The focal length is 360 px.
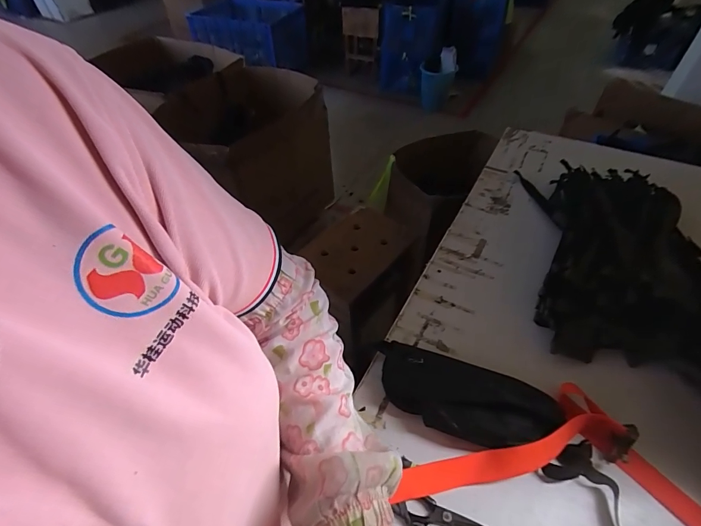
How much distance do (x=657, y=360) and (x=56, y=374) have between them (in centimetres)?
79.7

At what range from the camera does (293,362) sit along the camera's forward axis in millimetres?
302

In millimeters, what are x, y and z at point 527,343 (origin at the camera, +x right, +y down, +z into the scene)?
(320, 146, 655)

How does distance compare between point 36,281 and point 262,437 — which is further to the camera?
point 262,437

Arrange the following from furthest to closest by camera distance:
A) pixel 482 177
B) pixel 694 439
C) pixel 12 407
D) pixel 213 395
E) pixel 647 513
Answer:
pixel 482 177, pixel 694 439, pixel 647 513, pixel 213 395, pixel 12 407

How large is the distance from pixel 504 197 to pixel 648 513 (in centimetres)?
68.3

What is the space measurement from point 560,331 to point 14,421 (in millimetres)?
734

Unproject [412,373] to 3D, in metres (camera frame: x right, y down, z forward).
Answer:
(0.094, 0.168, 0.553)

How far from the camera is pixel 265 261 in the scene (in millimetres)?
286

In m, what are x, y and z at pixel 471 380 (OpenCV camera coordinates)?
(0.182, 0.176, 0.544)

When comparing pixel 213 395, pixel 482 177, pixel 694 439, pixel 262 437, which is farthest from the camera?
pixel 482 177

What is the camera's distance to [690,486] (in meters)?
0.510

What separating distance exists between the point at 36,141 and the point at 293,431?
243mm

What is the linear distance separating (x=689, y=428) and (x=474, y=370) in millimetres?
334

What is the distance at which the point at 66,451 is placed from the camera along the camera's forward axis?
0.502ft

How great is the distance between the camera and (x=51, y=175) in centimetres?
15.6

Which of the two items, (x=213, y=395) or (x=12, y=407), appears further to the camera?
(x=213, y=395)

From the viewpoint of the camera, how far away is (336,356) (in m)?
0.319

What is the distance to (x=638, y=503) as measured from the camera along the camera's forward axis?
500 mm

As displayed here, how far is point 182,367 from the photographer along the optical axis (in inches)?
7.74

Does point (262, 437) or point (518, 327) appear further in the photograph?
point (518, 327)

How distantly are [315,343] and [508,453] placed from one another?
1.251ft

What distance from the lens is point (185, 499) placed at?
0.633 ft
